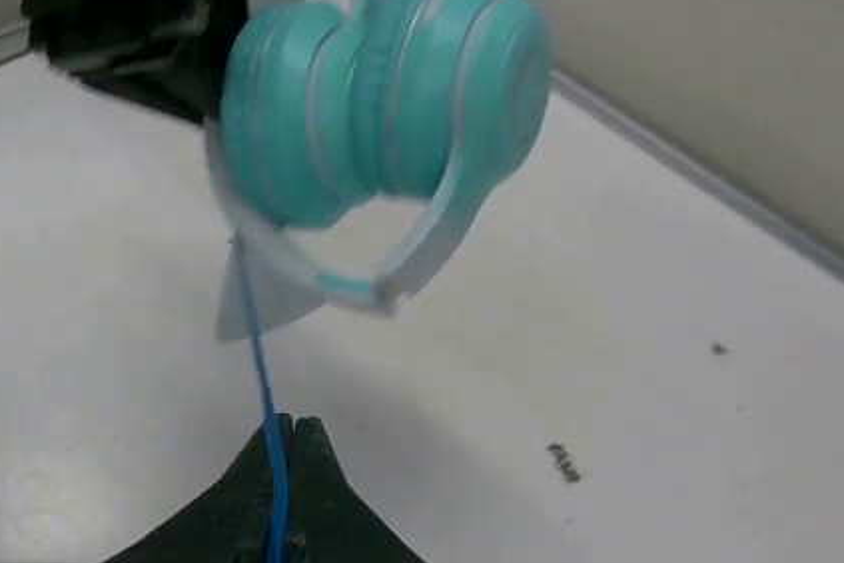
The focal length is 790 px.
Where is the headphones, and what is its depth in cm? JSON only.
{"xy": [410, 98], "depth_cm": 27.4}
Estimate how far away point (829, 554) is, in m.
0.487
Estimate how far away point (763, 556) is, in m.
0.481
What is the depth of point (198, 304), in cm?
54.0
